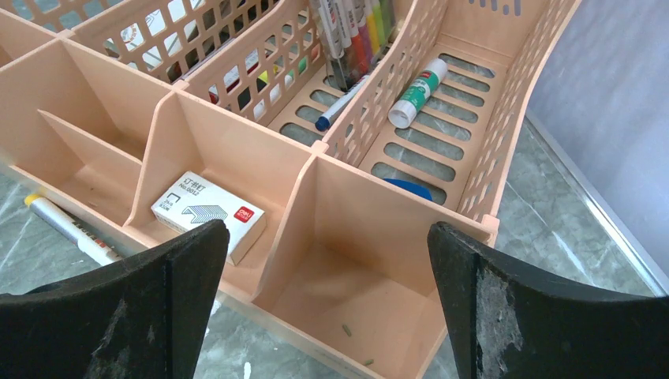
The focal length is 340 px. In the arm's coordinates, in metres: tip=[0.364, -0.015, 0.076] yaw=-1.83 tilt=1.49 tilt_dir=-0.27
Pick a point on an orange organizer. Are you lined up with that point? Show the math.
Orange organizer: pixel (371, 205)
Going straight down, the gripper lands at: (322, 284)
Gap right in the image ≈ 0.019 m
Gap up in the image ≈ 0.012 m
Image right, in the arm's axes = (cos(yaw), sin(yaw)) = (cos(-1.83), sin(-1.83)) = (-0.256, -0.967)
Image up, in the arm's axes = (-sin(yaw), cos(yaw)) = (0.967, -0.256)
Move = gap right * image right + gap up * image up = 0.019 * (-0.256, -0.967) + 0.012 * (0.967, -0.256) = (0.007, -0.021) m
Goal = tip + move = (0.364, -0.015) + (0.007, -0.021) = (0.371, -0.036) m
Distance to move = sqrt(0.007^2 + (-0.021)^2) = 0.022 m
Lined up (within 0.02 m)? 0.022 >= 0.02, so no
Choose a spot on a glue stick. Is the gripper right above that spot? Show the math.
Glue stick: pixel (416, 93)
Going straight down, the gripper lands at: (322, 284)
Gap right in the image ≈ 0.070 m
Gap up in the image ≈ 0.150 m
Image right, in the arm's axes = (cos(yaw), sin(yaw)) = (cos(-1.83), sin(-1.83)) = (-0.256, -0.967)
Image up, in the arm's axes = (-sin(yaw), cos(yaw)) = (0.967, -0.256)
Move = gap right * image right + gap up * image up = 0.070 * (-0.256, -0.967) + 0.150 * (0.967, -0.256) = (0.127, -0.106) m
Goal = tip + move = (0.364, -0.015) + (0.127, -0.106) = (0.491, -0.121) m
Distance to move = sqrt(0.127^2 + (-0.106)^2) = 0.165 m
Lined up (within 0.02 m)? 0.165 >= 0.02, so no
